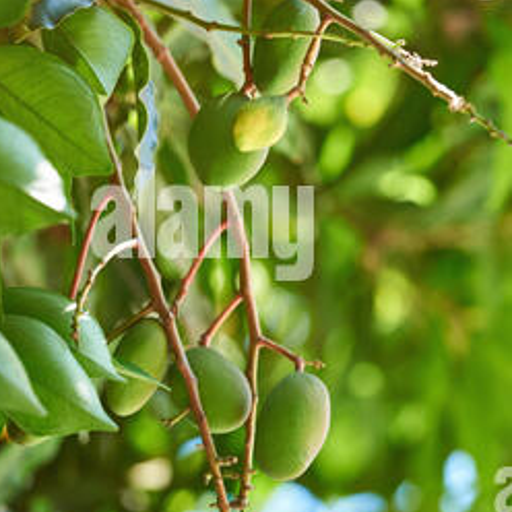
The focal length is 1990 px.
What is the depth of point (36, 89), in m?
1.056
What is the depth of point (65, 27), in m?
1.132
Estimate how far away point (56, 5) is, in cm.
111.0
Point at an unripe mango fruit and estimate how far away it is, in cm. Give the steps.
Pixel: (292, 426)
Endpoints: (275, 477), (308, 374)
Apparent span = √((308 - 275)² + (477 - 374)²) = 108 px
Physical span ≈ 6.5 cm
Depth = focal length · physical span / apparent span = 1990 · 6.5 / 108 = 119.8 cm
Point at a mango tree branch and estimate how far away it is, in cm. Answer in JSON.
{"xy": [178, 354], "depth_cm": 116.9}
